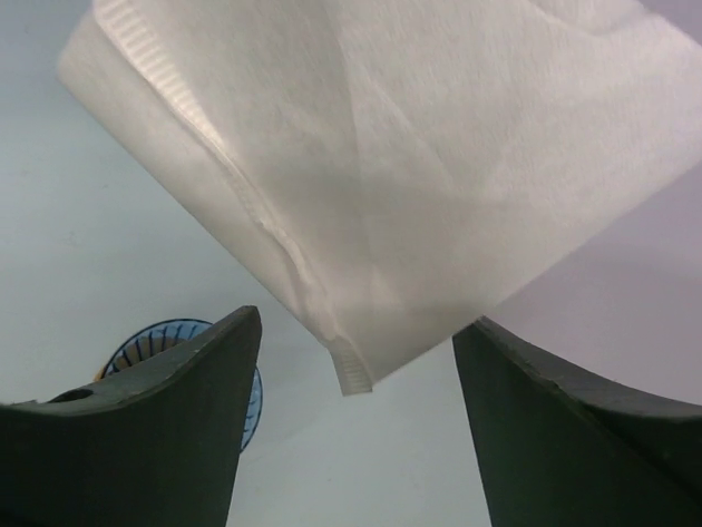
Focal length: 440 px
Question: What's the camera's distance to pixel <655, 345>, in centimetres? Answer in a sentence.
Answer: The distance between the lens and pixel <655, 345> is 54.9 cm.

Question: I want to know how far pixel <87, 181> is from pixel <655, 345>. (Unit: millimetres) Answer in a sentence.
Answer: A string stretched from pixel <87, 181> to pixel <655, 345> would measure 713 mm.

